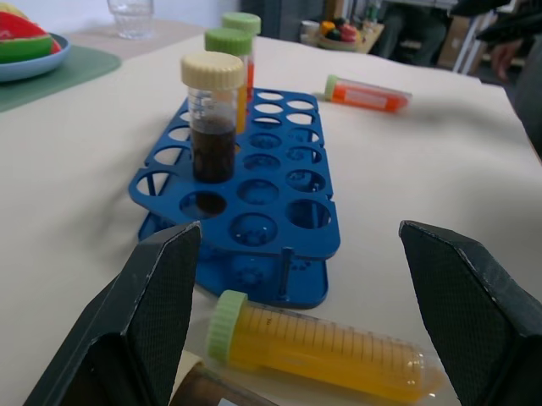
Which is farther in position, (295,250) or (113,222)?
(113,222)

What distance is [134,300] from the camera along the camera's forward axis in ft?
0.203

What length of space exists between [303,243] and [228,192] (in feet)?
0.197

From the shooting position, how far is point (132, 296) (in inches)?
2.48

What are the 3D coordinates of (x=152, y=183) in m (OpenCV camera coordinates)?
(-0.079, -0.015, 0.224)

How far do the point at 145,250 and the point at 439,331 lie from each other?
0.071 metres

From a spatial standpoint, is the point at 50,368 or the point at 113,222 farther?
the point at 113,222

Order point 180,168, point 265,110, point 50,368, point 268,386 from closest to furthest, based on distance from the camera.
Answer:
point 50,368, point 268,386, point 180,168, point 265,110

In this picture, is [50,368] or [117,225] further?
[117,225]

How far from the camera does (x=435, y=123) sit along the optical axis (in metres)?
0.439

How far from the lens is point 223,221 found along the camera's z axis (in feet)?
0.617

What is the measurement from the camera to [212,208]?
0.209 meters

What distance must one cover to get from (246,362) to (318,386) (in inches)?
1.52

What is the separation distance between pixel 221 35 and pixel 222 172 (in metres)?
0.097

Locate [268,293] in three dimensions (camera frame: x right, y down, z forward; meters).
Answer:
(-0.001, 0.053, 0.201)

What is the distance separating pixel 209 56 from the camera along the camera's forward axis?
0.184 m

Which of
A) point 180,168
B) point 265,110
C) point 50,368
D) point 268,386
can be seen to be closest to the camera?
point 50,368

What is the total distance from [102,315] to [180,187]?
15.2 cm

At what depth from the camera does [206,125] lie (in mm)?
191

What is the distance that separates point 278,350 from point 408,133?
33.9 centimetres

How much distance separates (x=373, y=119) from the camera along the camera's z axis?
1.413 feet

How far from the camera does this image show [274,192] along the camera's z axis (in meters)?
0.218

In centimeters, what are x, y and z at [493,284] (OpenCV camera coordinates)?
(4.3, 1.6, 6.4)
